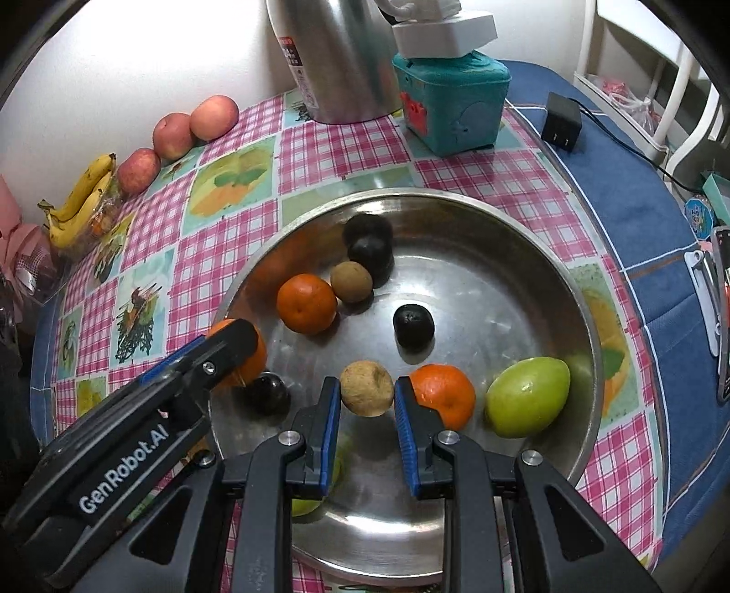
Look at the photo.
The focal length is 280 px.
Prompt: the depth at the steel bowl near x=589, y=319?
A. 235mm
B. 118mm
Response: B. 118mm

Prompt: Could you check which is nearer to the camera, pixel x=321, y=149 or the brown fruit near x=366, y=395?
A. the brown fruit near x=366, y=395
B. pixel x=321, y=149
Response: A. the brown fruit near x=366, y=395

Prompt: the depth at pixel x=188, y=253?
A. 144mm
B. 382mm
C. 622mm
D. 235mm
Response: D. 235mm

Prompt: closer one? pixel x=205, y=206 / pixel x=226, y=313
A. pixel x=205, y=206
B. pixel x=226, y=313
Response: B. pixel x=226, y=313

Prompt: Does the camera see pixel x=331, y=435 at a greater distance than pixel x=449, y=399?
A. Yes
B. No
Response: B. No

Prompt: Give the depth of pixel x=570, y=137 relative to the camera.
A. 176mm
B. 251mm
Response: A. 176mm

